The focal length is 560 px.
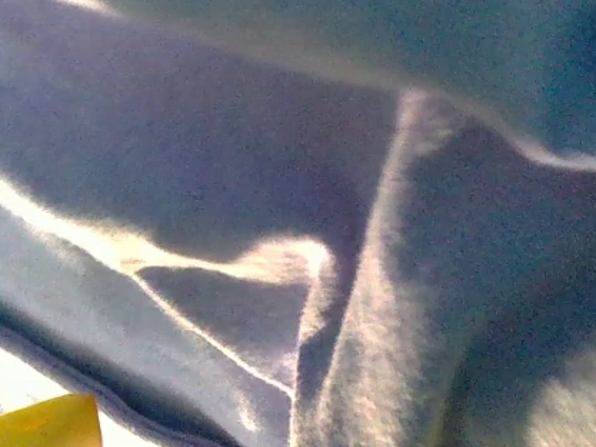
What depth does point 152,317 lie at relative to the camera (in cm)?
10.5

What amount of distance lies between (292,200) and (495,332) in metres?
0.03

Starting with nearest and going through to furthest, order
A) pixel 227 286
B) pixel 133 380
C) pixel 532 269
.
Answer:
1. pixel 532 269
2. pixel 227 286
3. pixel 133 380

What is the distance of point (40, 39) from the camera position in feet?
0.28

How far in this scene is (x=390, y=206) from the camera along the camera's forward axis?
0.234 feet

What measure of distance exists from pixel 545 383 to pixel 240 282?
4.5cm

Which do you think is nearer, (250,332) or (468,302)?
(468,302)

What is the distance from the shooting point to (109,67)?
0.08 metres

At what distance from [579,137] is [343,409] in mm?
43

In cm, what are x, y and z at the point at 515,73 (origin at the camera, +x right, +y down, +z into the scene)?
(2.3, -1.6, 6.1)

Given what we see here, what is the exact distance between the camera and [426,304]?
0.07m

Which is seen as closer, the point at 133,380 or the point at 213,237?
the point at 213,237

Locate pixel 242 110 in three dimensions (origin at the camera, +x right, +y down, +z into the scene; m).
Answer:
(-0.008, -0.016, 0.079)

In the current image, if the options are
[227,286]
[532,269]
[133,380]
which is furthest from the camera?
[133,380]

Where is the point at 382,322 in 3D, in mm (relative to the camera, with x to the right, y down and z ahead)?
(10, 12, 71)

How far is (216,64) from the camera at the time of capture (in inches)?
3.08

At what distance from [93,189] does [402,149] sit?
4.7 cm

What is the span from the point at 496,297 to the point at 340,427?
0.03m

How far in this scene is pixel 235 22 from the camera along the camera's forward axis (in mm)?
69

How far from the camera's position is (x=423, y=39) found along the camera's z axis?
0.06m

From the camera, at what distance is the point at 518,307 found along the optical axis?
0.07m

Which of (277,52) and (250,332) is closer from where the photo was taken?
(277,52)
